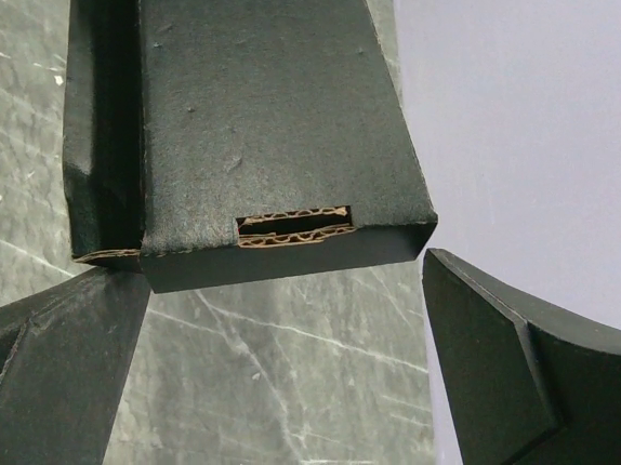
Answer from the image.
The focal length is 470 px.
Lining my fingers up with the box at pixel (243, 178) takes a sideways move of 10 mm to the left.
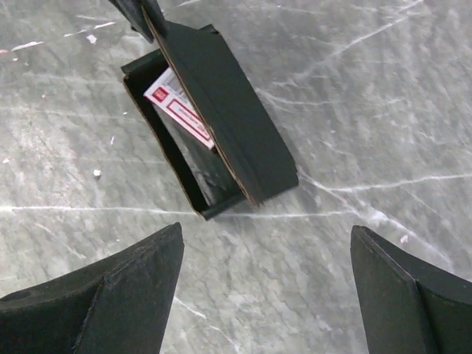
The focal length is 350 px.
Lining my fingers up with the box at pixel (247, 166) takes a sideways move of 15 mm to the left.
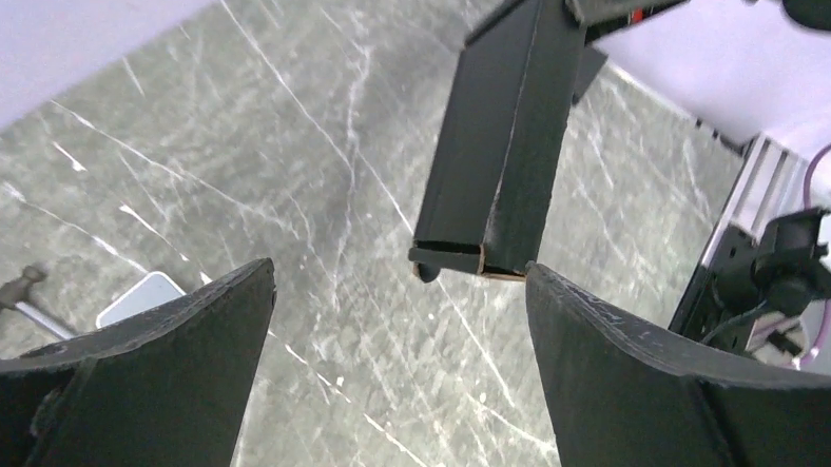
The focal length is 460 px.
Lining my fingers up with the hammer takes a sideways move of 359 mm to the left.
